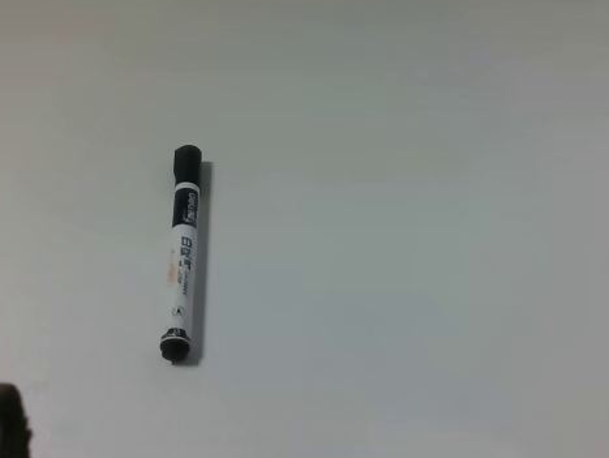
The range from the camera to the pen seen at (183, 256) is 43.0 centimeters.
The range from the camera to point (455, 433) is 37.9 centimeters.
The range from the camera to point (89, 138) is 51.1 centimeters.
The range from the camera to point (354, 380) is 39.7 centimeters.
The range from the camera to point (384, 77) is 54.8 centimeters.
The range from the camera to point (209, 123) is 51.9 centimeters.
